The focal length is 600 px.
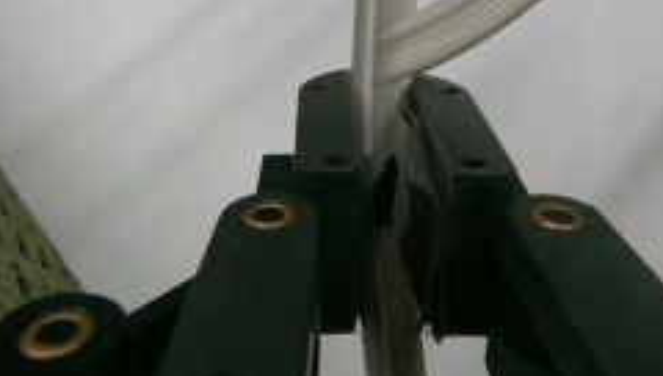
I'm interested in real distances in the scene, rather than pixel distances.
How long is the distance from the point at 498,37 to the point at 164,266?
0.166m

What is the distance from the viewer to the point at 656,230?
0.201 metres

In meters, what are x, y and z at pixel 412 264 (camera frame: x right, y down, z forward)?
(0.013, 0.012, 0.093)

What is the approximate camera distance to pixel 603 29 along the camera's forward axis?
0.245 meters

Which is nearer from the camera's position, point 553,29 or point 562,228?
point 562,228

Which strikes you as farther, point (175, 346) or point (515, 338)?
point (515, 338)

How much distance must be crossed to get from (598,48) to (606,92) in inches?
0.89

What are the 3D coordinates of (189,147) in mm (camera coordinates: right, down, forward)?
(-60, -17, 255)

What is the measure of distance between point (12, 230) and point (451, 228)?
18.0cm

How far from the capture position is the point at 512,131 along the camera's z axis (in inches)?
9.04

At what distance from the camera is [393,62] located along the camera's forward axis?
9.9 centimetres

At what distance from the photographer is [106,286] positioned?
9.07 inches

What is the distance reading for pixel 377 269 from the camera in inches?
3.86

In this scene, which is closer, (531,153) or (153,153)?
(531,153)

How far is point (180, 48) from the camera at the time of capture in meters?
0.286

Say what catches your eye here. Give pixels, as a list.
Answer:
- pale hanger bars [404,26]

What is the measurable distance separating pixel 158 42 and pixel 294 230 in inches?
9.57

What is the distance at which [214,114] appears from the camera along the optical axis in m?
0.261
